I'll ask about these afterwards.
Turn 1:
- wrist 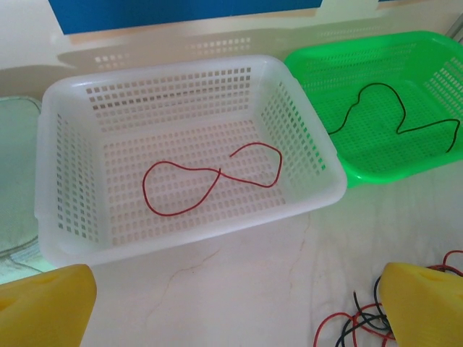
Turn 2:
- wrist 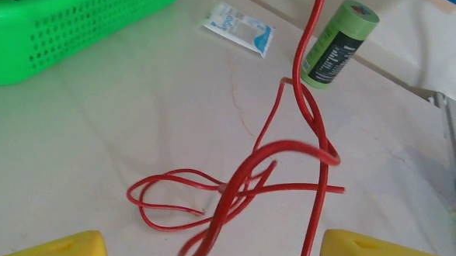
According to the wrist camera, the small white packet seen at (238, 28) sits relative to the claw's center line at 1.7 cm up.
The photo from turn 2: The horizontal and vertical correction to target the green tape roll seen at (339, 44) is 15.8 cm to the right and 0.8 cm up.
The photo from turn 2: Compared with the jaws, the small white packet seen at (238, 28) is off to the right.
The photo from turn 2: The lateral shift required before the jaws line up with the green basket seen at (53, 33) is 13.0 cm to the left.
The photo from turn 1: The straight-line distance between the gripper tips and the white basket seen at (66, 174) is 32.4 cm.
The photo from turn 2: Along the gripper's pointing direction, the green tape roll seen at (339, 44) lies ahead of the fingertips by 31.5 cm.
